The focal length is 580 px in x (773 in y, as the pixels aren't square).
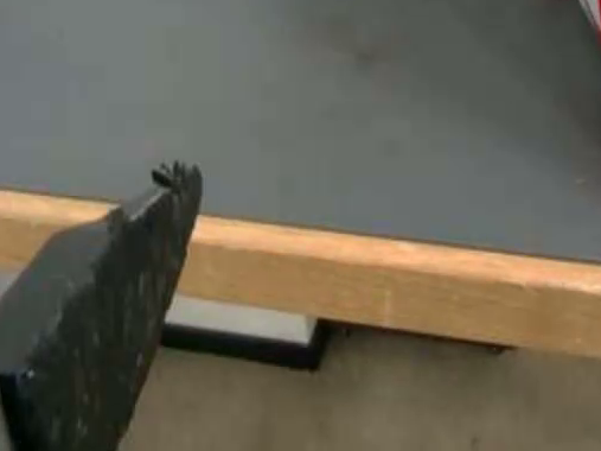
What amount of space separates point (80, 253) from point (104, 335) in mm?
11

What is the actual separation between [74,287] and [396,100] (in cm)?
24.6

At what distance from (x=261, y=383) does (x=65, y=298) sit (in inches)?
47.22

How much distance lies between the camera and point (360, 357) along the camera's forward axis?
4.182 ft

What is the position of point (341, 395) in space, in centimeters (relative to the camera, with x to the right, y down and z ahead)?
(9.0, 26.4, 121.4)

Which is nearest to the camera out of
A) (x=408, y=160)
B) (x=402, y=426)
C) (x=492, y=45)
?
(x=408, y=160)

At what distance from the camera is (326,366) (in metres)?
1.269

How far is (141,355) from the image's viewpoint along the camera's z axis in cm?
11.1

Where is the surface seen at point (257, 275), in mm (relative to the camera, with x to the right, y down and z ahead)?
(-16, 15, 237)

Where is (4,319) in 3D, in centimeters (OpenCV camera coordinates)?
(-4.1, 1.0, 9.0)

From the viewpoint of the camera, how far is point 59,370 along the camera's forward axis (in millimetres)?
88

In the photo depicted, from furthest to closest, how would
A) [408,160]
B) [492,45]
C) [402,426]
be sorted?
[402,426] → [492,45] → [408,160]

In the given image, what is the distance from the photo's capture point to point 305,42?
1.258 ft

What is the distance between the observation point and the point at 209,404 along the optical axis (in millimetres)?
1251

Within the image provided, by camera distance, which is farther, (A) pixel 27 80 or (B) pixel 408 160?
(A) pixel 27 80

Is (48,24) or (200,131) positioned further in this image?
(48,24)

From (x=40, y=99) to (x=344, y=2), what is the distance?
204mm

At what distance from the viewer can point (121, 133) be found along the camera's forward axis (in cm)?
32.4

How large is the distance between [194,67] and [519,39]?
0.678 ft

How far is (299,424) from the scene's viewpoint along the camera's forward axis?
1.182m

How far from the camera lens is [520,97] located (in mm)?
301

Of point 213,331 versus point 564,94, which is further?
point 213,331

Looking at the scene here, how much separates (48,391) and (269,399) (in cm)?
117.7
